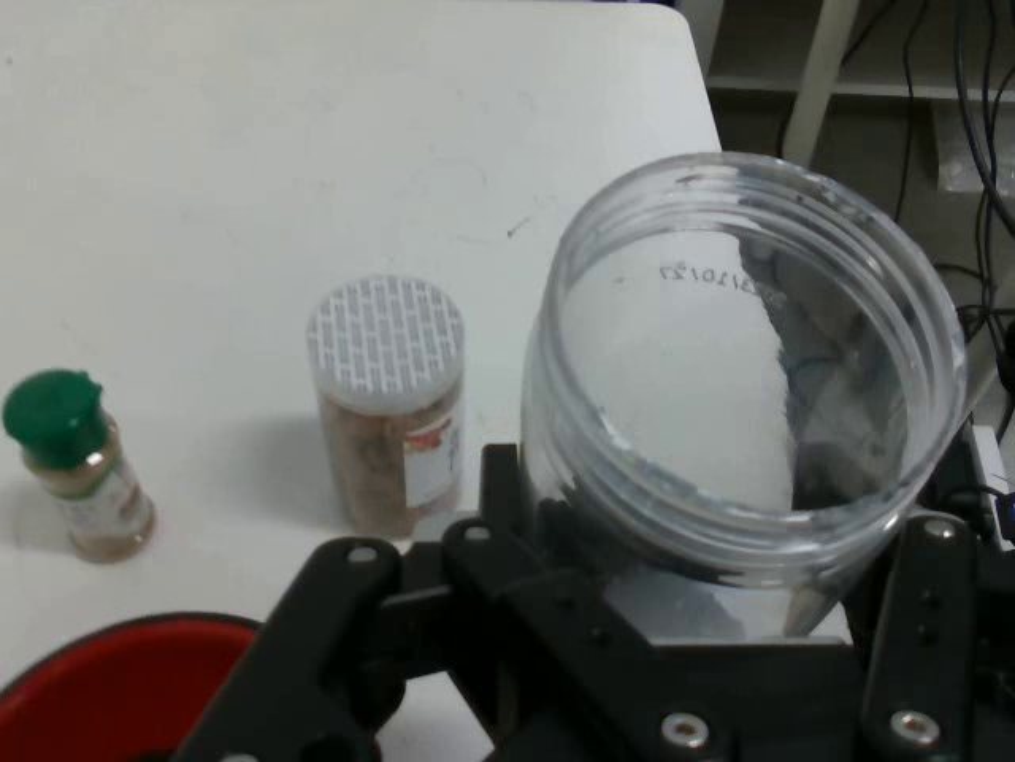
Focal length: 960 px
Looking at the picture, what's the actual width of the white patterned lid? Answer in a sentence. To fit around the white patterned lid, the fingers should spread 6.1 cm.
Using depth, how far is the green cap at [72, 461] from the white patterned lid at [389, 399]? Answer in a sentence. The segment joining the green cap and the white patterned lid has a length of 13.2 cm.
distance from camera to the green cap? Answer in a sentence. The green cap lies at roughly 38.9 cm from the camera.
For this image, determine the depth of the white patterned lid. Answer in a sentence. Seen from the camera, the white patterned lid lies at a depth of 37.3 cm.
